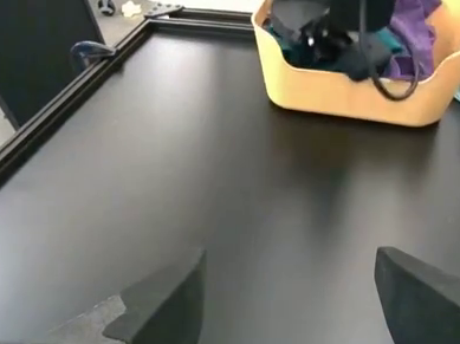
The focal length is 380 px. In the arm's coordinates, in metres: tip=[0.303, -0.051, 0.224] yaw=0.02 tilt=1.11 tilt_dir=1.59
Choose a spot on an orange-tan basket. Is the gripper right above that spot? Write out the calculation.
Orange-tan basket: at (374, 91)
Where the gripper would land: below the picture
Gap right in the picture ≈ 0.134 m
Gap up in the picture ≈ 0.360 m
Picture right, in the arm's axes = (cos(yaw), sin(yaw)) = (cos(0.02), sin(0.02)) = (1.000, 0.020)
Picture up, in the arm's axes = (-sin(yaw), cos(yaw)) = (-0.020, 1.000)
Move = gap right · picture right + gap up · picture up = 0.134 · (1.000, 0.020) + 0.360 · (-0.020, 1.000) = (0.127, 0.363) m
Target = tip + move = (0.303, -0.051) + (0.127, 0.363) = (0.430, 0.312) m
Length of the move = √(0.127² + 0.363²) = 0.385 m
Lined up (within 0.02 m)? 0.385 ≥ 0.02, so no
